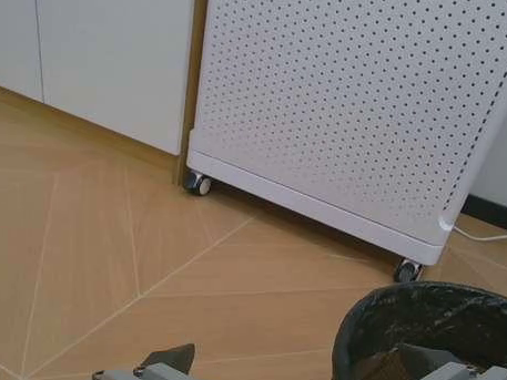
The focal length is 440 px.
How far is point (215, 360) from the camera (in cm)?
58.3
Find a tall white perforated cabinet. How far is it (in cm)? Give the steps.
Position in the image: (363, 103)
Opposite edges: (206, 10), (496, 135)
Size in the image = √((496 - 206)² + (135 - 10)²) = 316 px
Real size ≈ 54.3 cm
Distance from the camera = focal length · real size / size in the image = 440 · 54.3 / 316 = 75.6 cm
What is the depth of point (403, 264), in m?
0.810
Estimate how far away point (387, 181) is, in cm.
76.6
